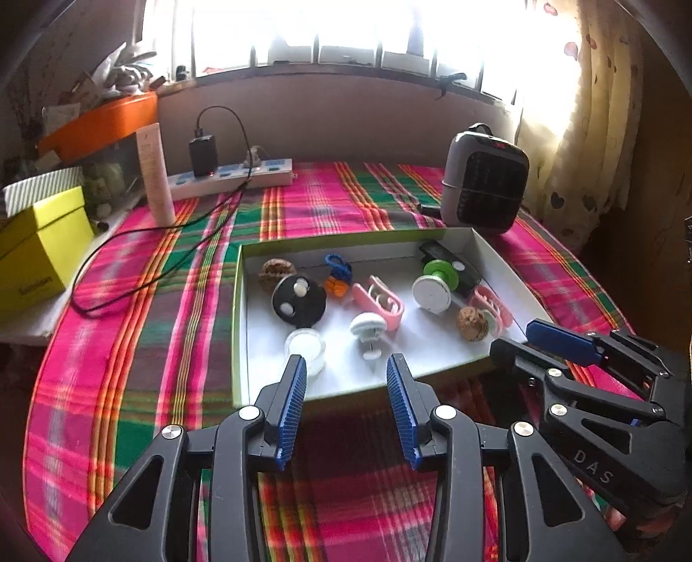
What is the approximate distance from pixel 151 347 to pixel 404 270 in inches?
9.48

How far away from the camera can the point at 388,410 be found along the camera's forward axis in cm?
15.9

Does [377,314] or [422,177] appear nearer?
[377,314]

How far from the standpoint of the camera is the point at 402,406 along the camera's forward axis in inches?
3.32

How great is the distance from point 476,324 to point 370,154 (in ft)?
1.696

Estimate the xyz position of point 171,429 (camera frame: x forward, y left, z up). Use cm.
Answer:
(6.3, 5.5, -4.3)

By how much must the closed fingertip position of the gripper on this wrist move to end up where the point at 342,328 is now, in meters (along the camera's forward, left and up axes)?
(0.073, 0.002, 0.008)

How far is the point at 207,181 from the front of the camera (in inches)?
14.19

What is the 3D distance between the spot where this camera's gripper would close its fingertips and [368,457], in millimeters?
64

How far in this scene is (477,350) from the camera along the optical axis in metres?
0.194

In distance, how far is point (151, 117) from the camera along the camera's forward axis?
1.148ft

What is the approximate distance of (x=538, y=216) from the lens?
65.2 centimetres

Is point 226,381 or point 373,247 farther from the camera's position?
point 373,247

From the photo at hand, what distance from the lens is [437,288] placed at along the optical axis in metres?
0.202

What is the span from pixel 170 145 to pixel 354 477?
2.204ft

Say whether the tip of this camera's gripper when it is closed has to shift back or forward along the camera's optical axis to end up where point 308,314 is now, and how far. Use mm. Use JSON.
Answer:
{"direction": "forward", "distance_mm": 63}

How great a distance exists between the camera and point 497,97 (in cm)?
50.5

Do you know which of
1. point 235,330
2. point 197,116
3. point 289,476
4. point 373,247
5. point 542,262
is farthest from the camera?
point 197,116

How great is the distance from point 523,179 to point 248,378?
1.226 ft

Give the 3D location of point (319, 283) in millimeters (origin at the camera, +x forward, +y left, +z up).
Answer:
(237, 23, 9)

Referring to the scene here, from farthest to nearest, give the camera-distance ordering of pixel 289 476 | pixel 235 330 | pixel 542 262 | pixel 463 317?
pixel 542 262 → pixel 463 317 → pixel 235 330 → pixel 289 476

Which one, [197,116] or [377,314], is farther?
[197,116]

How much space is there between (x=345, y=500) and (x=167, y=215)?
1.221 feet

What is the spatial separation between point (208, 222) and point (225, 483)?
0.333 metres

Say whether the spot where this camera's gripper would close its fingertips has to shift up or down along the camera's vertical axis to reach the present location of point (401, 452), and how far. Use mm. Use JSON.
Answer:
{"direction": "down", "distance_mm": 62}

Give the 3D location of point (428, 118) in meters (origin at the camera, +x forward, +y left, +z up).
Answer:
(0.517, -0.198, 0.420)

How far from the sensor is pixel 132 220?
0.325 metres
